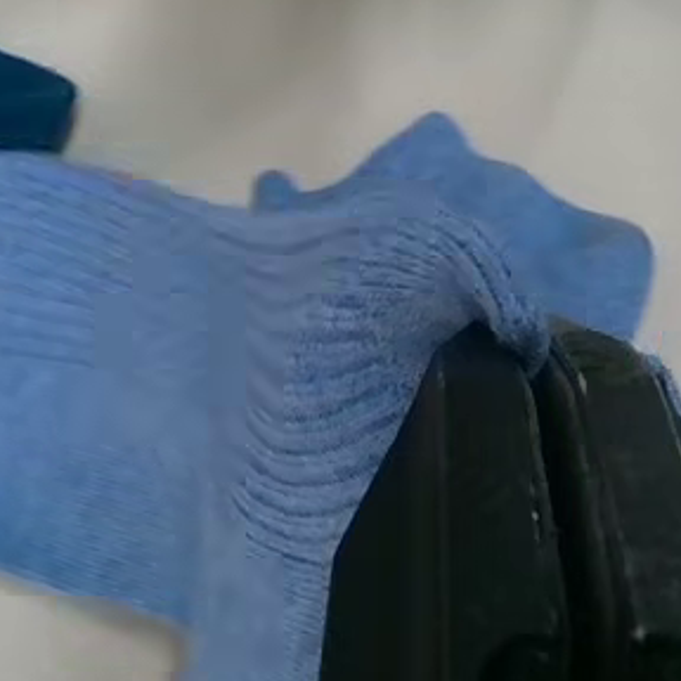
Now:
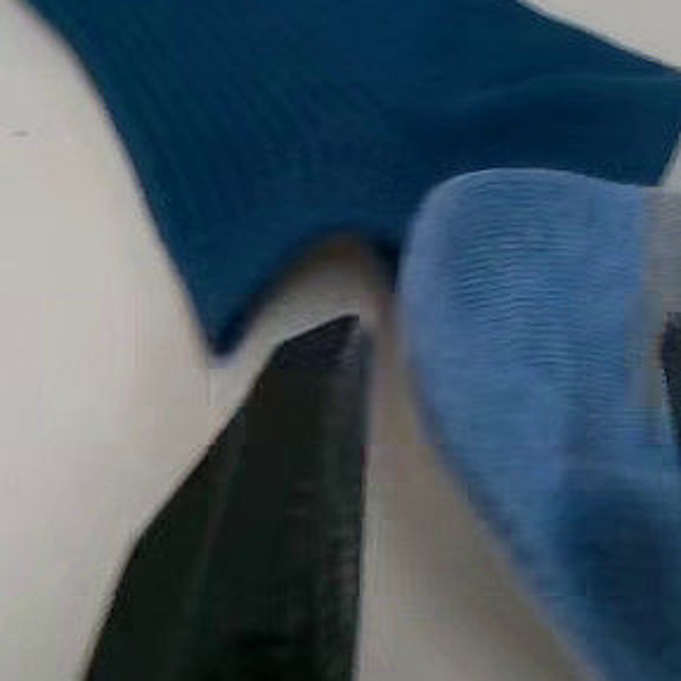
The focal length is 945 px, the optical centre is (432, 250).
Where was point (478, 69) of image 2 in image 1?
out of view
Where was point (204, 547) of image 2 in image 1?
on the gripper
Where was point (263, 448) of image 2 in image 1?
on the gripper
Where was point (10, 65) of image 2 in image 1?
out of view
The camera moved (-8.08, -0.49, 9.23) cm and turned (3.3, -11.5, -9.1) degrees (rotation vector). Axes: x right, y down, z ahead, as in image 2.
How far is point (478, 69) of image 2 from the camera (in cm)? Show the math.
Match in image 1: out of view, so can't triangulate
Estimated depth ≈ 17.1 cm
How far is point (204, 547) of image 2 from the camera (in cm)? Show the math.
Match in image 1: it moves with the camera, so can't triangulate
Estimated depth ≈ 6.5 cm
